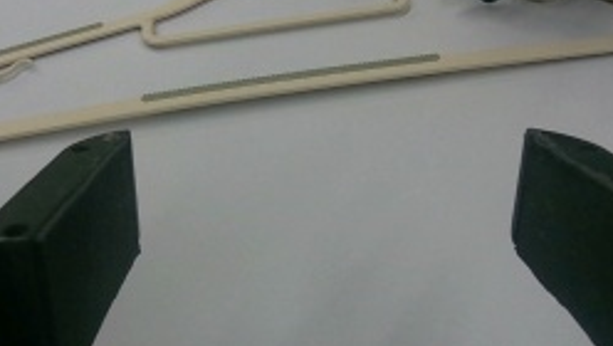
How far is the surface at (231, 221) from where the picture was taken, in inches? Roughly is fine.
The estimated depth of the surface at (231, 221) from the camera is 9 in.
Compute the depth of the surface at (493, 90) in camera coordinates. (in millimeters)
The surface at (493, 90) is at a depth of 268 mm.
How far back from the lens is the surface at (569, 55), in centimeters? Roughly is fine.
Along the camera's viewing axis, the surface at (569, 55) is 28 cm out.
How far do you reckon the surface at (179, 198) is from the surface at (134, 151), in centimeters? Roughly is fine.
The straight-line distance between the surface at (179, 198) and the surface at (134, 151) is 4 cm.
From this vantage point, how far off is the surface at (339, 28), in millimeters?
The surface at (339, 28) sits 302 mm from the camera.
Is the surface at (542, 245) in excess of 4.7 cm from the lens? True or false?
True.
